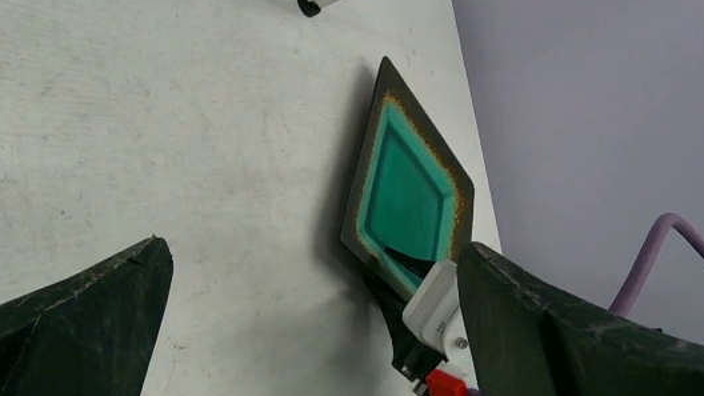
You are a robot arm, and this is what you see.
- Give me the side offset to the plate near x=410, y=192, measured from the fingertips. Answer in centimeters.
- Looks like 7.9 cm to the right.
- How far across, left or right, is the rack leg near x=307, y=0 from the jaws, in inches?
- About 0.6 in to the left.
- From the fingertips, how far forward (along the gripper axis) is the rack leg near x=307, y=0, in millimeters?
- 304 mm more.
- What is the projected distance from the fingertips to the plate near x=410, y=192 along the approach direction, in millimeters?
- 234 mm in the pointing direction.
